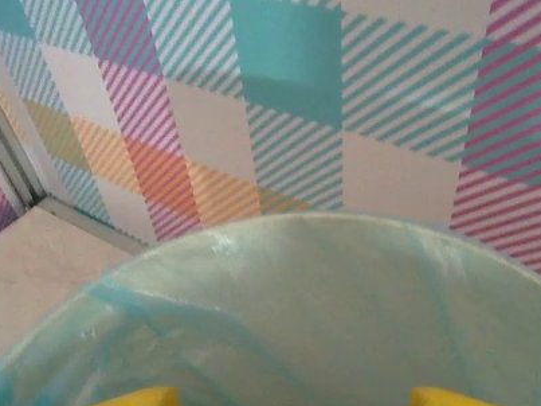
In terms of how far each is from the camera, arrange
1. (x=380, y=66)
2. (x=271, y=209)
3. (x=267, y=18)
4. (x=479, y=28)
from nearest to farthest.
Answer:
(x=479, y=28), (x=380, y=66), (x=267, y=18), (x=271, y=209)

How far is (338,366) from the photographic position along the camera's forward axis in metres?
0.268

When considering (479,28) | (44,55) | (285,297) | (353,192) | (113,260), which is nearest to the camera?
(285,297)

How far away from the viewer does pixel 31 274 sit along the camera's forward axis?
2.138ft

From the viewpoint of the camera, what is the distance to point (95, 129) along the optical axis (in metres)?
0.587

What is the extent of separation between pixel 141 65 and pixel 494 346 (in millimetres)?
369

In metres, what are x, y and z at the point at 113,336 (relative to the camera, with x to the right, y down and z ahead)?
(-0.072, 0.061, 0.243)

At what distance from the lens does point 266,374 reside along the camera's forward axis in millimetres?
274

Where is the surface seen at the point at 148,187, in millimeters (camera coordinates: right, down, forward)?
(-137, -17, 599)

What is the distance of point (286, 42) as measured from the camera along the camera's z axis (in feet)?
1.178

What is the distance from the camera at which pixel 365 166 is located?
1.270ft

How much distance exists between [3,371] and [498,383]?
21.3 cm

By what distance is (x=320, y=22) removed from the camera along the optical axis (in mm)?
334

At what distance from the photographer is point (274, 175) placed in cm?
45.6

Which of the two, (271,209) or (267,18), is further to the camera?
(271,209)

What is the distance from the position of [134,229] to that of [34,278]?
0.438 ft

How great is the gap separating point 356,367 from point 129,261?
125 millimetres

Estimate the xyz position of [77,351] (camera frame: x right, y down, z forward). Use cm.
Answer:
(-8.5, 6.5, 23.1)

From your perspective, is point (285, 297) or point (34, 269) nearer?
point (285, 297)

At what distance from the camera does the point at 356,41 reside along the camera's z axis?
32.7 centimetres

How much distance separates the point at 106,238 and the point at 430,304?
544mm

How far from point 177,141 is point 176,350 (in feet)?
0.926
